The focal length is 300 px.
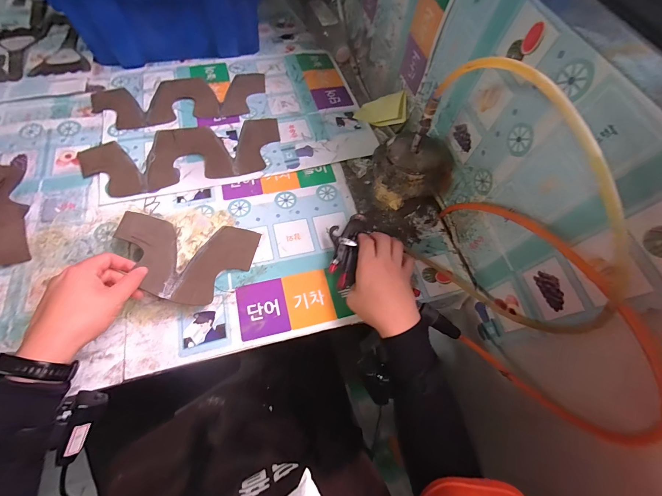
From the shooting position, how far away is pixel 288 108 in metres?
0.65

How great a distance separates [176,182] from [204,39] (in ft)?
1.29

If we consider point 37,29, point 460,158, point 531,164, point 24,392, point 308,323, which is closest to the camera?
point 24,392

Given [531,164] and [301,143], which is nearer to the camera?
[531,164]

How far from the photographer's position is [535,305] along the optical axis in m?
0.39

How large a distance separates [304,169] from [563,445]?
0.61 metres

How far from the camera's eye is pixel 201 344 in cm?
41.3

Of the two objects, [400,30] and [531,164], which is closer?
[531,164]

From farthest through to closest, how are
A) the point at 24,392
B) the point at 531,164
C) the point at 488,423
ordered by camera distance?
the point at 488,423 → the point at 531,164 → the point at 24,392

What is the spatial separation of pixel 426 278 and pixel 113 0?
789 mm

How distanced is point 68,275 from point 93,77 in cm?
57.9

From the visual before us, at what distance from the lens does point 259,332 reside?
42.3cm

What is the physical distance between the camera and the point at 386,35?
2.080ft

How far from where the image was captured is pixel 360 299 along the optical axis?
392 mm

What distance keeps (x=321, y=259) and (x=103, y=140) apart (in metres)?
0.49

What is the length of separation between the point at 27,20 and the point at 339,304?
1077mm

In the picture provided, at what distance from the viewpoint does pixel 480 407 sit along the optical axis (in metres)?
0.56

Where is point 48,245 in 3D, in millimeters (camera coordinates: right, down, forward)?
(-448, -5, 467)

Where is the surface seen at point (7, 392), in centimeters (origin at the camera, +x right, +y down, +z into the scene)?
(-30.4, 13.6, 27.6)

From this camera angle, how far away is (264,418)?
0.56 metres

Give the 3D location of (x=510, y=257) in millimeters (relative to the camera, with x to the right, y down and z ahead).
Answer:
(254, 14, 422)

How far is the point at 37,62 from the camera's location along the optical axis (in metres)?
0.67

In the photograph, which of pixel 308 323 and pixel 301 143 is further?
pixel 301 143
